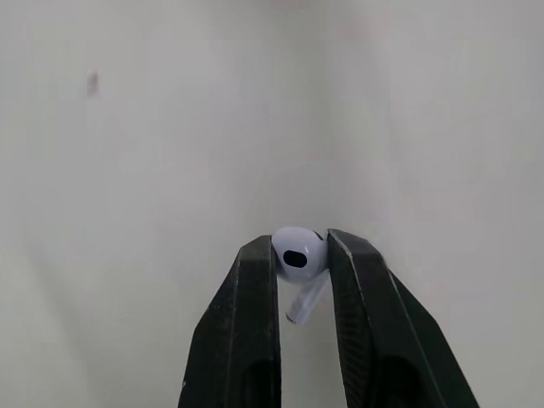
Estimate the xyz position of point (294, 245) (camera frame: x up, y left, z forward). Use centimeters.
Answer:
(-1.0, -0.6, 9.2)

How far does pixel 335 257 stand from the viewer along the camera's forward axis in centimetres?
9.2

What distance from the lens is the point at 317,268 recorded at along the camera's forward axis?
0.316 feet

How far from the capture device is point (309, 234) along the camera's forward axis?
98mm

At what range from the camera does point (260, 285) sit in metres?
0.073

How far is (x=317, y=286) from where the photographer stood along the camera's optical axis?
115mm

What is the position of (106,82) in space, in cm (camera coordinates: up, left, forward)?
(5.4, 7.3, 16.3)

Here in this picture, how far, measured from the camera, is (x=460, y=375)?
6.1 cm

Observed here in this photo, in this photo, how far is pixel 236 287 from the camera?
0.242 feet

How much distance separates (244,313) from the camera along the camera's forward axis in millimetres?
68

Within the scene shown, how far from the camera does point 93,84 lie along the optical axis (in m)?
0.162

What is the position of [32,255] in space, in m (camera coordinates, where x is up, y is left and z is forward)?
(-0.022, 0.103, 0.158)
